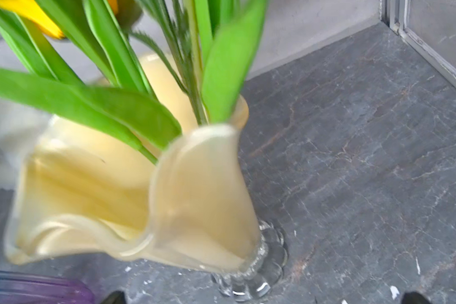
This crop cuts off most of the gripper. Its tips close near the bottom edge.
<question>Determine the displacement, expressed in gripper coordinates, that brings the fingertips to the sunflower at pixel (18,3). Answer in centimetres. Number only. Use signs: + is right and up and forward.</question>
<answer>-13.5, 8.2, 10.2</answer>
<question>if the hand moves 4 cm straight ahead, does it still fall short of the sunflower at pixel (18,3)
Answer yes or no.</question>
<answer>Yes.</answer>
